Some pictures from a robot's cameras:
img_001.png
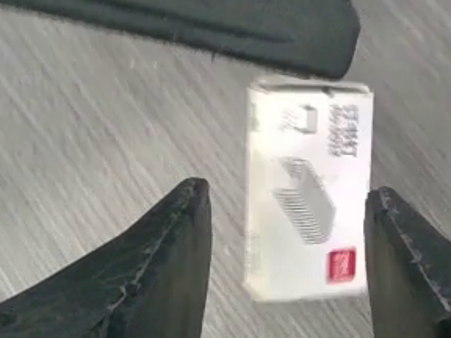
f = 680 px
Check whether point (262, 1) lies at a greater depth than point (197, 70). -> No.
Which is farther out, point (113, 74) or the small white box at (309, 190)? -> point (113, 74)
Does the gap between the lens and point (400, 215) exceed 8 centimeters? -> Yes.
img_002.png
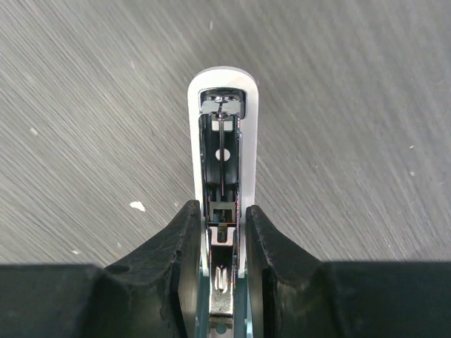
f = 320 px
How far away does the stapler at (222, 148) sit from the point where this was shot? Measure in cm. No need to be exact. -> 13
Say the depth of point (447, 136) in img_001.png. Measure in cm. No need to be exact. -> 24
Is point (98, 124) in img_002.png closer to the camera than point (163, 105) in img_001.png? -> Yes.
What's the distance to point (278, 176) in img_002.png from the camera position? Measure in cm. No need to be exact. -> 23
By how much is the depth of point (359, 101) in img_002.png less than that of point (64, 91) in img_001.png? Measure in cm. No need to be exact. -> 6
